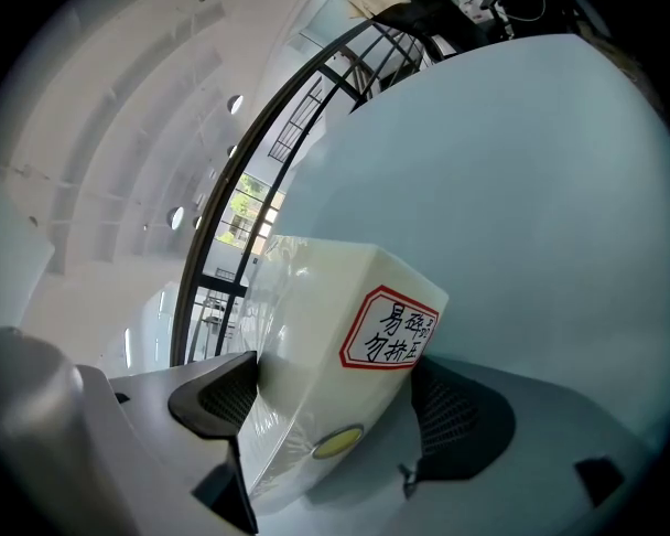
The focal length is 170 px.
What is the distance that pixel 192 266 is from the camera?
0.551 metres

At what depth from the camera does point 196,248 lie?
21.68 inches

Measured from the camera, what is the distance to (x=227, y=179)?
0.566 meters

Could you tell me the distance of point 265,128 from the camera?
589 millimetres

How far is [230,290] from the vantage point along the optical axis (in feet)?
2.223

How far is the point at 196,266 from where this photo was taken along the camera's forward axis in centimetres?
56.4

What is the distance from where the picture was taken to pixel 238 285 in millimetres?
695

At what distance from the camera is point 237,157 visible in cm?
56.3

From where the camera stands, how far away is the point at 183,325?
0.563 m
